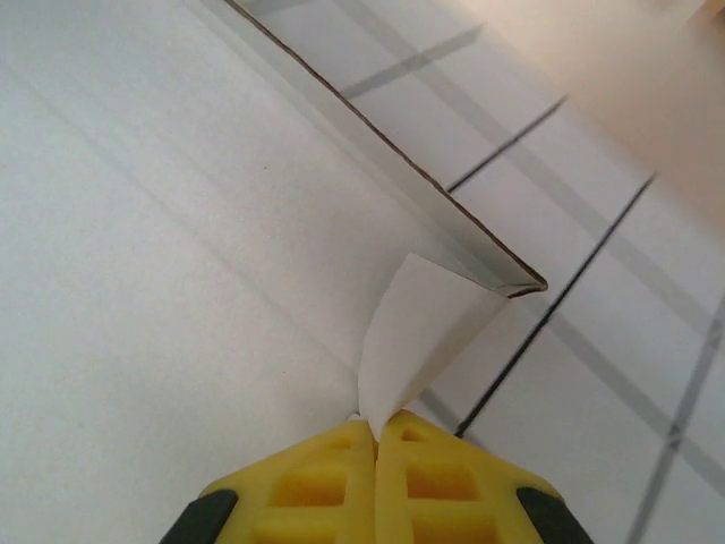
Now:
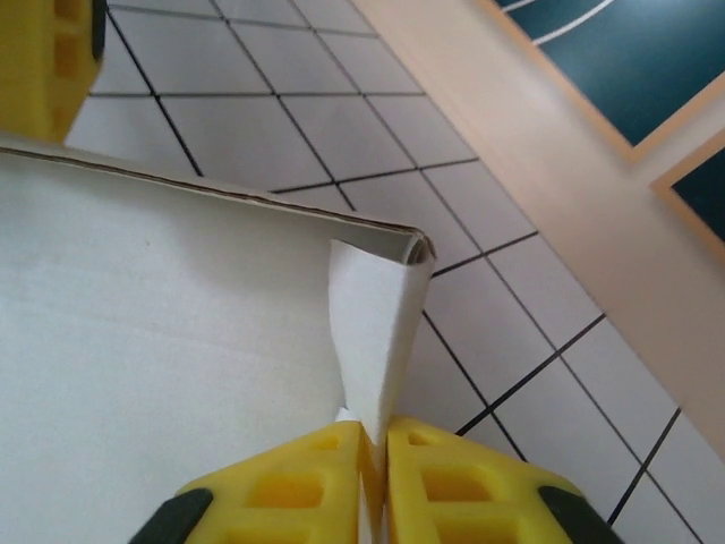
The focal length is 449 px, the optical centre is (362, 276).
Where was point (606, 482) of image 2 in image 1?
[680, 358]
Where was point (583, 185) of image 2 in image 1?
[611, 33]
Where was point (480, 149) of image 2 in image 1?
[480, 18]
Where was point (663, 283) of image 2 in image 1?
[718, 129]
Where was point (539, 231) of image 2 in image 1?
[564, 101]
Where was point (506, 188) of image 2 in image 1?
[518, 59]
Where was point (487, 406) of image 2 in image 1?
[546, 311]
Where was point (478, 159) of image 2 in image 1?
[479, 31]
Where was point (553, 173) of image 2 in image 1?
[571, 28]
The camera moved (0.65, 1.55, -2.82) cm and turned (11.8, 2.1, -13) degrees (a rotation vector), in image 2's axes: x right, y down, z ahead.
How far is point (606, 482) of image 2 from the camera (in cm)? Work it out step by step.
In image 1: (680, 358)
Lens distortion: small
Without the rotation = (680, 358) rotated by (-11.8, -2.1, 13) degrees = (641, 528)
Shift in y = 528 - 482 = 46 px
Pixels from centre = 528 - 276 = 252 px
Depth = (focal length * move down - pixels from centre * move ahead) / shift = (449 * 1.55 - 252 * (-2.82)) / 46 = (695.95 - (-710.64)) / 46 = 1406.59 / 46 = 30.6 cm
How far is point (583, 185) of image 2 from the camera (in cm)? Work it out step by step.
In image 1: (611, 33)
Lens distortion: small
Without the rotation = (611, 33) rotated by (-11.8, -2.1, 13) degrees = (607, 198)
Shift in x = 607 - 583 = 24 px
Pixels from centre = 607 - 362 = 245 px
Depth = (focal length * move right - pixels from centre * move ahead) / shift = (449 * 0.65 - 245 * (-2.82)) / 24 = (291.85 - (-690.9)) / 24 = 982.75 / 24 = 40.9 cm
